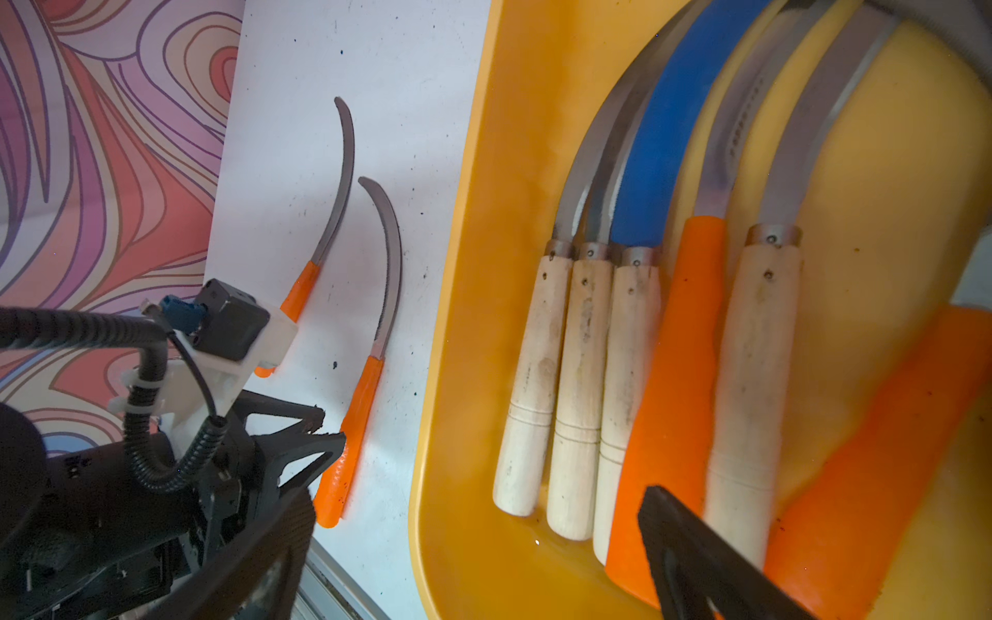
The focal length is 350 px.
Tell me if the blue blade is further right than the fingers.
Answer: yes
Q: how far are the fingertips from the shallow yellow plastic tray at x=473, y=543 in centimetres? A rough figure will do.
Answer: 10 cm
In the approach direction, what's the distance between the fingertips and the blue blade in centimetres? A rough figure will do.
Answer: 14 cm
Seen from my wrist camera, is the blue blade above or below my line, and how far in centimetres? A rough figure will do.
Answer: up 13 cm
